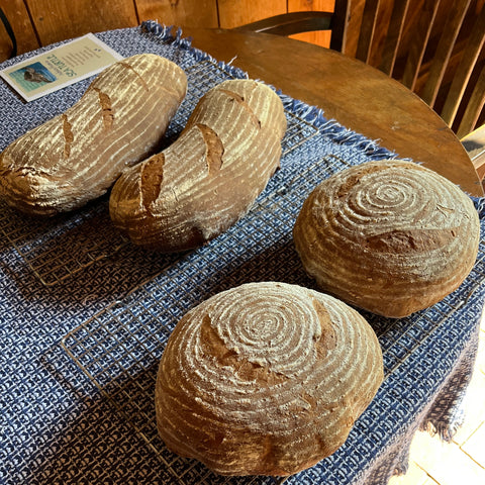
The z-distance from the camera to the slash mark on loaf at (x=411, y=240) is 35.2 inches.
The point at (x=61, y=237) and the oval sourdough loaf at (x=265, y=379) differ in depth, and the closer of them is the oval sourdough loaf at (x=265, y=379).
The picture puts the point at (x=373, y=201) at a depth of 36.5 inches.
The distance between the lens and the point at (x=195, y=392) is 31.3 inches.
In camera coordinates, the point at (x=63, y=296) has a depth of 39.8 inches.
